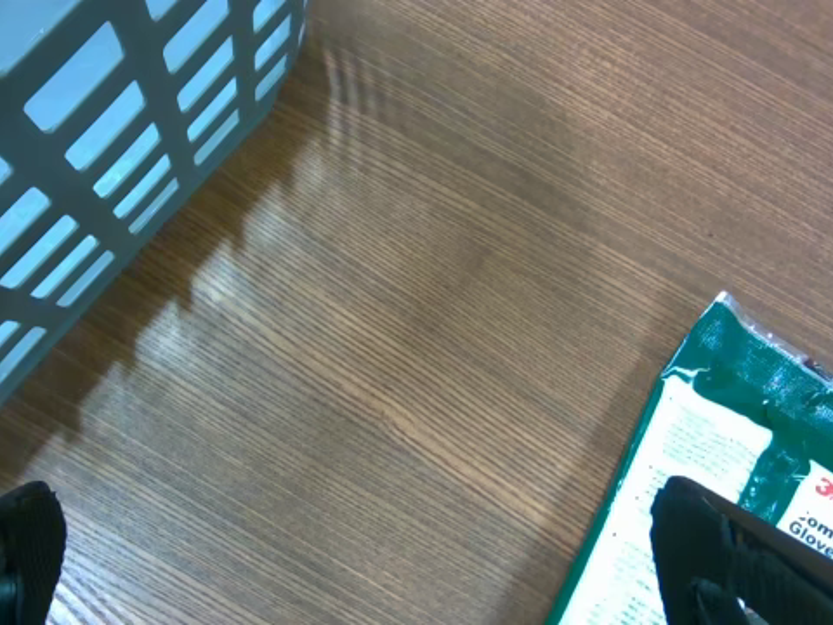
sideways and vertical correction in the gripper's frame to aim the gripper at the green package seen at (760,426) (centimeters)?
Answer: 18.4 cm right; 8.7 cm down
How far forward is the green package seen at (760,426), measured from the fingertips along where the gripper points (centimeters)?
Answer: 13.7 cm
